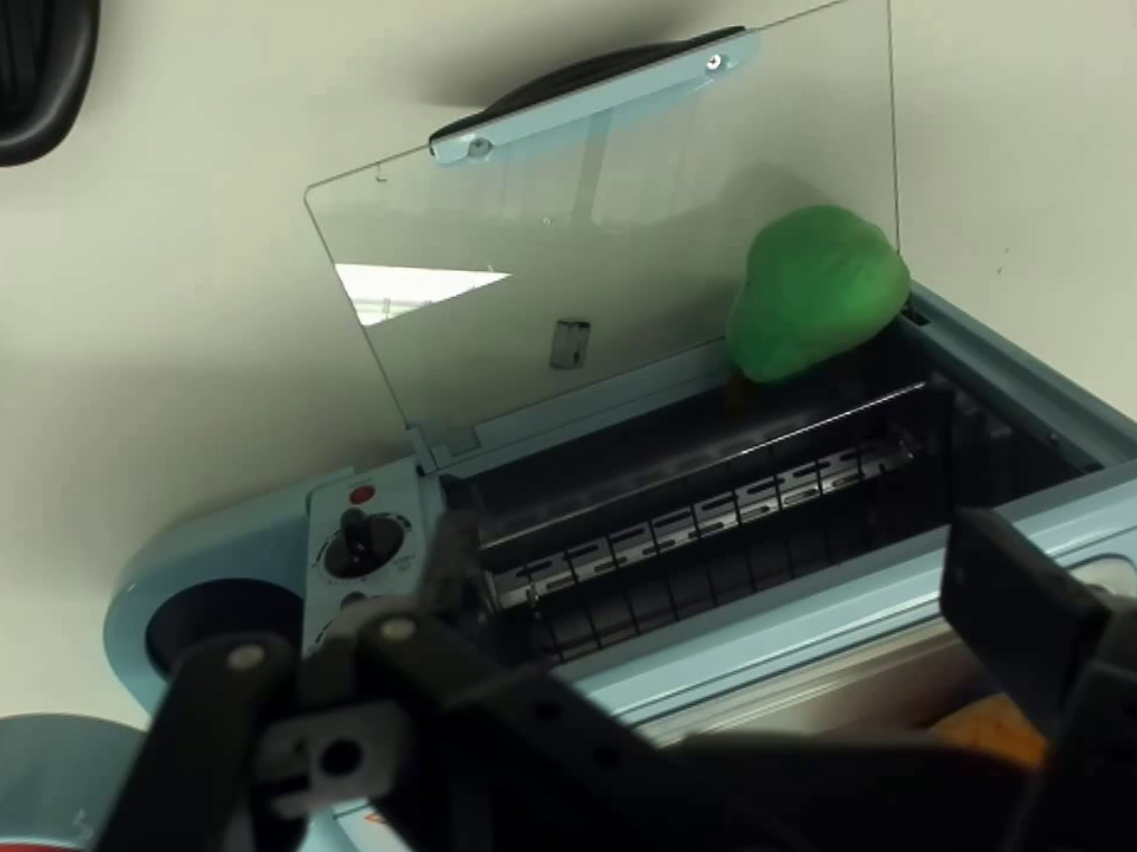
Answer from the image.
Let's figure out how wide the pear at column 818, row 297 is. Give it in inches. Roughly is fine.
I'd say 3 in.
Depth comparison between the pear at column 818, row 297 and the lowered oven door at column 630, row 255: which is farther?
Looks like the lowered oven door.
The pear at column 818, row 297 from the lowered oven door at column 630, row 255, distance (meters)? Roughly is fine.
My estimate is 0.11 m.
